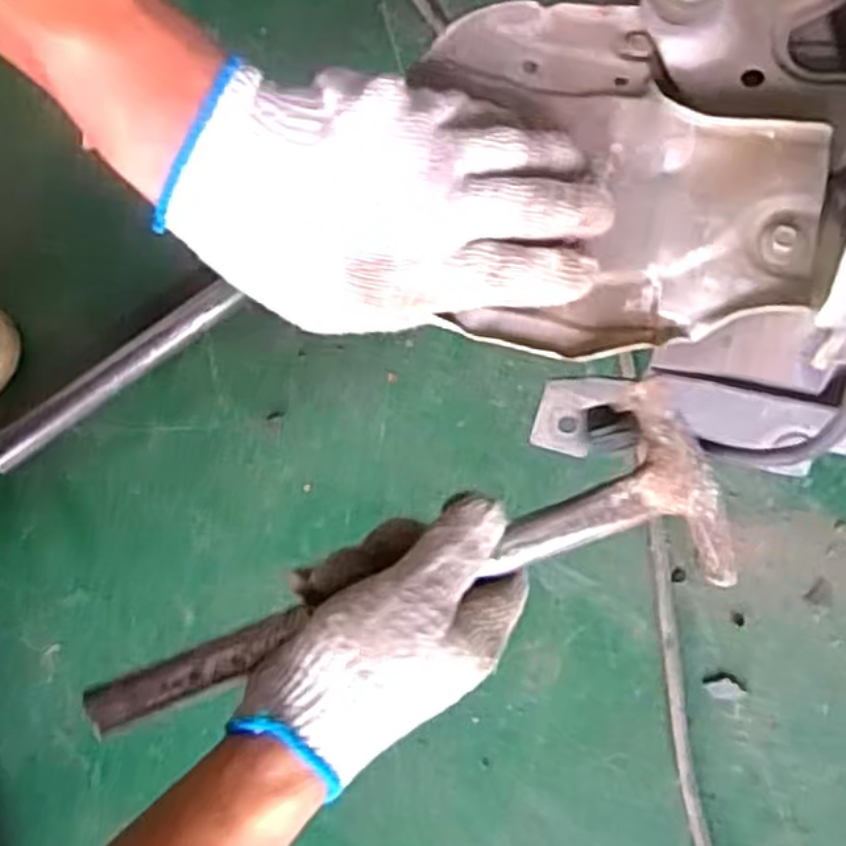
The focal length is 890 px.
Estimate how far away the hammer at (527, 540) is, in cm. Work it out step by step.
Opposite edges: (82, 695), (733, 544)
True size across the view ≈ 30.1 cm
Size in the image = √((733 − 82)² + (695 − 544)²) = 668 px
Distance = focal length × true size / size in the image = 890 × 30.1 / 668 = 40.1 cm
